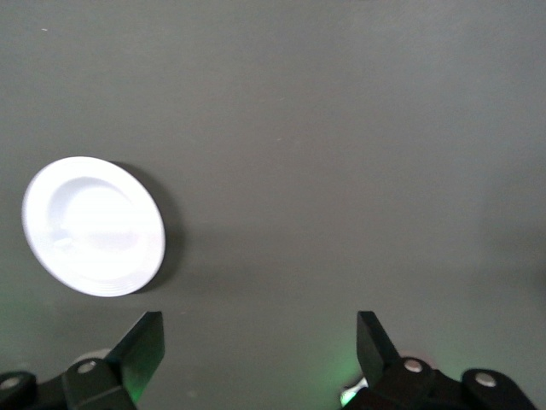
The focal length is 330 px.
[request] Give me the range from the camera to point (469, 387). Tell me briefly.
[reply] Roughly 93 mm from the viewpoint.
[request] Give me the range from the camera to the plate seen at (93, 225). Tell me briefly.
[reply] Roughly 514 mm from the viewpoint.
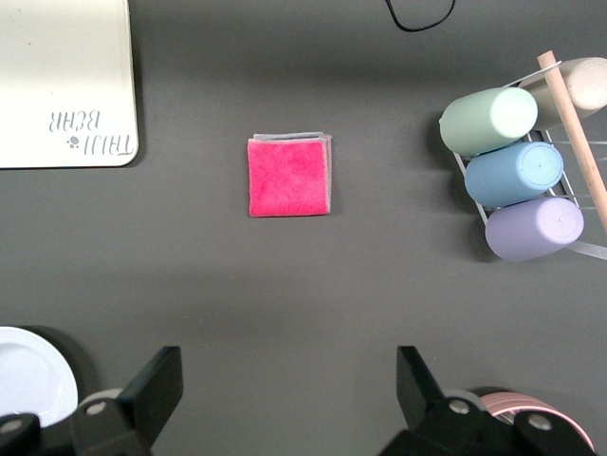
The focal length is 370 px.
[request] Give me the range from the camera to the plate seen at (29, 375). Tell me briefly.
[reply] Roughly 618 mm from the viewpoint.
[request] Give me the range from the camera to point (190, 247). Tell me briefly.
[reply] Roughly 581 mm from the viewpoint.
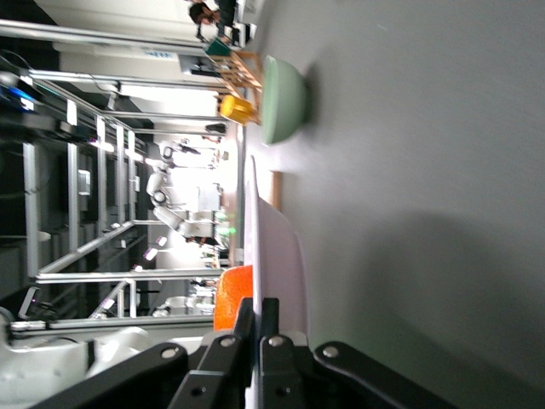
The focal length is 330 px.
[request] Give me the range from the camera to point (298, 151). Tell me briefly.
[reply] Roughly 537 mm from the viewpoint.
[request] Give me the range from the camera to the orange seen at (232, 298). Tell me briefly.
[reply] Roughly 218 mm from the viewpoint.
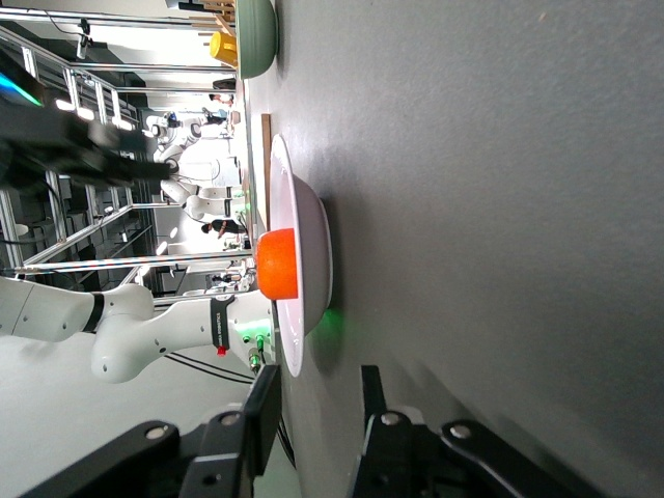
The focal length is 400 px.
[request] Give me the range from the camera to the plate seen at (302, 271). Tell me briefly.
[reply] Roughly 274 mm from the viewpoint.
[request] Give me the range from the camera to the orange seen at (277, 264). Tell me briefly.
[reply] Roughly 344 mm from the viewpoint.
